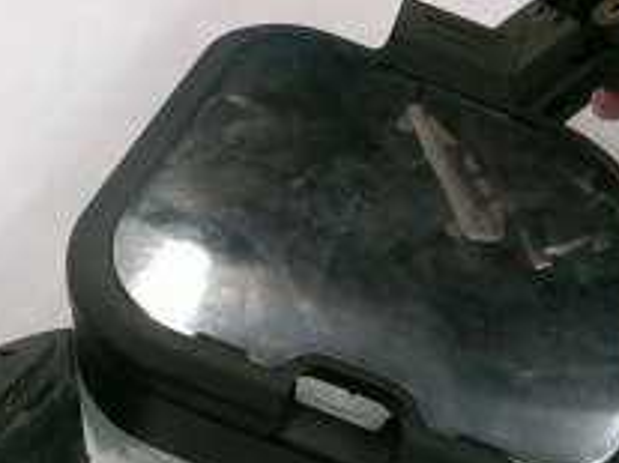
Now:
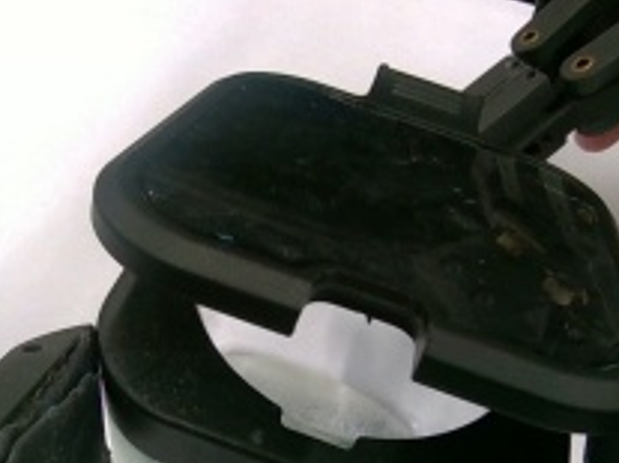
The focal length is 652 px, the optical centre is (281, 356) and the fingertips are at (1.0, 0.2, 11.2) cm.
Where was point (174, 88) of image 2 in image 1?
[166, 48]
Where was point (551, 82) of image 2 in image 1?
[581, 29]
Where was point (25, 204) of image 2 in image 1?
[12, 174]
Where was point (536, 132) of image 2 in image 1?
[566, 85]
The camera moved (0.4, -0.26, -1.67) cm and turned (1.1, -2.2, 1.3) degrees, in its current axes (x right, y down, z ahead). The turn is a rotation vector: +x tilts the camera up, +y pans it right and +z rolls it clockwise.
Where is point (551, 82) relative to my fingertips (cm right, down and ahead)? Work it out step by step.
In image 1: (581, 29)
Lens distortion: small
With the camera's turn undone = (581, 29) rotated by (-1.1, 2.2, -1.3) degrees = (601, 32)
Parallax in x = 601 - 551 = 50 px
Pixels from centre = 601 - 281 = 320 px
Depth = (focal length · move right - pixels from centre · move ahead) / parallax = (652 · 0.4 - 320 · (-1.67)) / 50 = (260.8 - (-534.4)) / 50 = 795.2 / 50 = 15.9 cm
Right of the camera ≈ 6.7 cm
Down from the camera ≈ -6.8 cm
Offset = (right, down, depth) - fingertips = (6.7, -6.8, 15.9) - (1.0, 0.2, 11.2) = (5.7, -7.0, 4.7) cm
Would closing now pinch that exact spot? no
